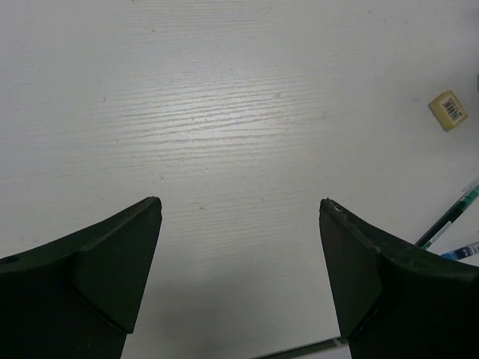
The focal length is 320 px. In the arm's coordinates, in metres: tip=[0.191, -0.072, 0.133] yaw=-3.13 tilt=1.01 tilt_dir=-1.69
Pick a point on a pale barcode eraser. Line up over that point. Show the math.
Pale barcode eraser: pixel (446, 107)
Where the gripper would land: (214, 205)
Gap right in the image ≈ 0.225 m
Gap up in the image ≈ 0.096 m
Image right, in the arm's axes = (cos(yaw), sin(yaw)) = (cos(-3.13), sin(-3.13)) = (-1.000, -0.012)
Image up, in the arm's axes = (-sin(yaw), cos(yaw)) = (0.012, -1.000)
Move = gap right * image right + gap up * image up = 0.225 * (-1.000, -0.012) + 0.096 * (0.012, -1.000) = (-0.224, -0.099) m
New position = tip + move = (0.191, -0.072) + (-0.224, -0.099) = (-0.033, -0.171) m
Distance to move = sqrt((-0.224)^2 + (-0.099)^2) = 0.245 m
Lined up before the move (within 0.02 m)? 0.245 >= 0.02, so no
